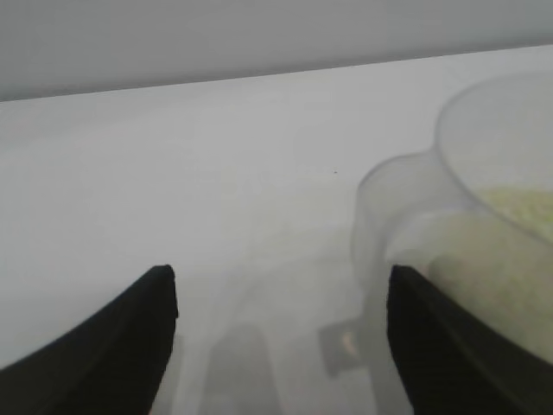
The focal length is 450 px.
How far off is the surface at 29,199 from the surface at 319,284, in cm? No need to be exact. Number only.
15

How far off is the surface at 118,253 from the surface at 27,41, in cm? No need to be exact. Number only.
18

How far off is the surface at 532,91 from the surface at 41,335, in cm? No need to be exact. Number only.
29

